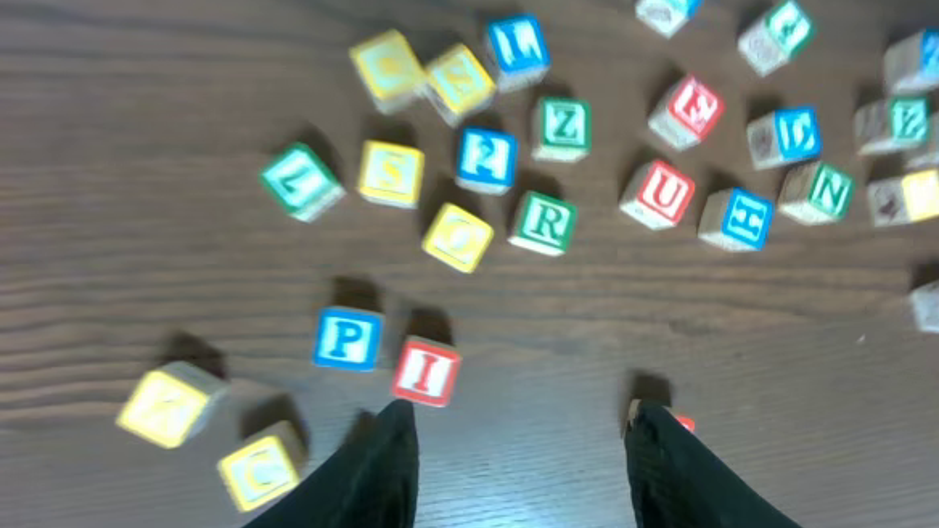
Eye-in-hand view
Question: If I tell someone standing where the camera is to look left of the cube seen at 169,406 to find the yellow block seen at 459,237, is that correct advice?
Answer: no

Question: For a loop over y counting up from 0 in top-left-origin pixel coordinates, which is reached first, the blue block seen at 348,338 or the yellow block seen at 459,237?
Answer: the yellow block

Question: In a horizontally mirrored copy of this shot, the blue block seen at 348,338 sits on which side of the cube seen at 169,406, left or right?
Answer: left

